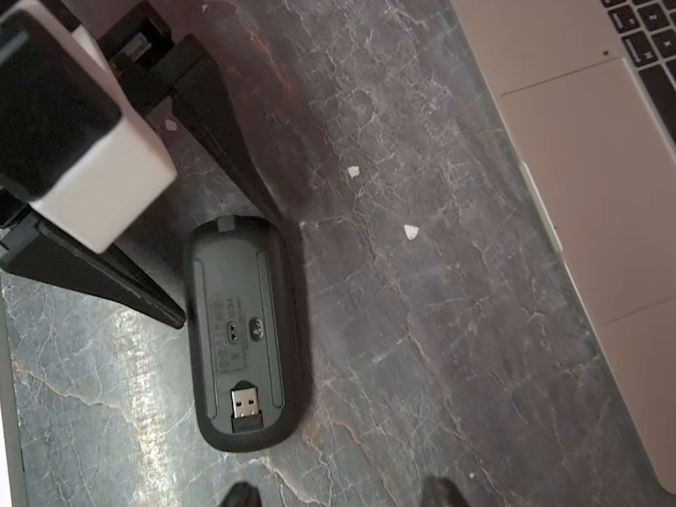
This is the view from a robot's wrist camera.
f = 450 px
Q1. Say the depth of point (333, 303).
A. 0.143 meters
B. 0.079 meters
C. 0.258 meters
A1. C

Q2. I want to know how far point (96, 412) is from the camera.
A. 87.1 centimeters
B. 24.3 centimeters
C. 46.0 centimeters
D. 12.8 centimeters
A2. B

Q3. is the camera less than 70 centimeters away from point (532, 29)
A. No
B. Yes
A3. B

